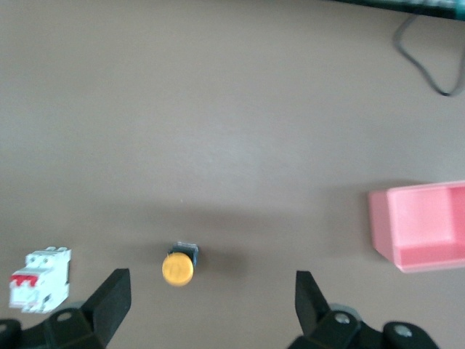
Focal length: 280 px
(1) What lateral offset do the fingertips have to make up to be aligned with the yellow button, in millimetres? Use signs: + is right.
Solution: -55
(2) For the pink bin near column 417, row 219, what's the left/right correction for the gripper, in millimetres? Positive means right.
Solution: 306
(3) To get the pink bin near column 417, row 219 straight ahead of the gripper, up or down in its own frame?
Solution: down
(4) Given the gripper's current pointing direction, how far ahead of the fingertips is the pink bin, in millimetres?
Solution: 276
